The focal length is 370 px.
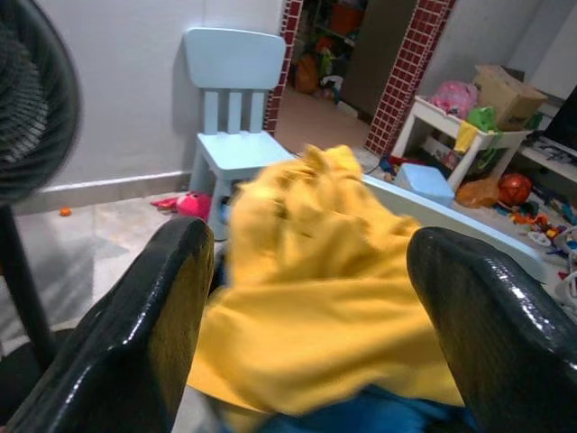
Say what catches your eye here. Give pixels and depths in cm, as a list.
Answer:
- yellow cloth [325, 297]: 27.4 cm

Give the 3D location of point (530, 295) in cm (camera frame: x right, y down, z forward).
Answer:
(4.1, 1.4, 6.4)

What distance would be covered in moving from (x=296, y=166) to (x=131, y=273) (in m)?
0.34

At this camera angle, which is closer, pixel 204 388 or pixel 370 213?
pixel 204 388

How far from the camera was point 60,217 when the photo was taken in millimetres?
1210

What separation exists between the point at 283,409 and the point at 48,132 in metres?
0.37

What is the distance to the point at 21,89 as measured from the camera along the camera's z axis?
1.227ft

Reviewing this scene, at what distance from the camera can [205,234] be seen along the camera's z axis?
0.09m

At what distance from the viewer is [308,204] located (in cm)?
33.0

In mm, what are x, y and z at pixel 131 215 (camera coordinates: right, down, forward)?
(-563, -4, 1291)

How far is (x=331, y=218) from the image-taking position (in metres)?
0.30

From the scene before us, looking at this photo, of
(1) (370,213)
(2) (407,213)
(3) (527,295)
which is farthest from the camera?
(2) (407,213)

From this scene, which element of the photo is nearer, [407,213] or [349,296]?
[349,296]

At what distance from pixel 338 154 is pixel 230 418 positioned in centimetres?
37.2

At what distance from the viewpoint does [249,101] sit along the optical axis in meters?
1.36

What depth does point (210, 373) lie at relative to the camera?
251 millimetres

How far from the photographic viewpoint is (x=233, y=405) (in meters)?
0.24
